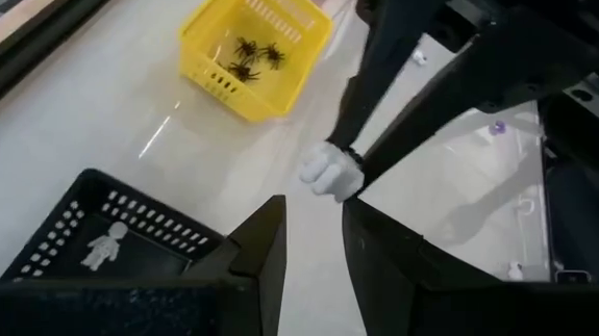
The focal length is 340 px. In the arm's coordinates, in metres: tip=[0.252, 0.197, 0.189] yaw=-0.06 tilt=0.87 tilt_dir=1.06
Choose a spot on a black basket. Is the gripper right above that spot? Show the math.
Black basket: at (168, 240)
Spot straight below the gripper: (186, 261)
Gap right in the picture ≈ -0.019 m
Gap up in the picture ≈ 0.013 m
Picture right, in the arm's axes = (cos(yaw), sin(yaw)) = (cos(-0.06), sin(-0.06)) = (0.998, -0.060)
Picture up, in the arm's axes = (-sin(yaw), cos(yaw)) = (0.060, 0.998)
Move = gap right · picture right + gap up · picture up = -0.019 · (0.998, -0.060) + 0.013 · (0.060, 0.998) = (-0.018, 0.014) m
Goal = tip + move = (0.252, 0.197) + (-0.018, 0.014) = (0.234, 0.211) m
Length of the move = √((-0.018)² + 0.014²) = 0.023 m
Lined up (within 0.02 m)? 0.023 ≥ 0.02, so no
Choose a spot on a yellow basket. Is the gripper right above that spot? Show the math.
Yellow basket: at (257, 9)
Spot straight below the gripper: (186, 261)
Gap right in the picture ≈ 0.044 m
Gap up in the picture ≈ 0.274 m
Picture right, in the arm's axes = (cos(yaw), sin(yaw)) = (cos(-0.06), sin(-0.06)) = (0.998, -0.060)
Picture up, in the arm's axes = (-sin(yaw), cos(yaw)) = (0.060, 0.998)
Move = gap right · picture right + gap up · picture up = 0.044 · (0.998, -0.060) + 0.274 · (0.060, 0.998) = (0.060, 0.271) m
Goal = tip + move = (0.252, 0.197) + (0.060, 0.271) = (0.312, 0.468) m
Length of the move = √(0.060² + 0.271²) = 0.278 m
Lined up (within 0.02 m)? 0.278 ≥ 0.02, so no
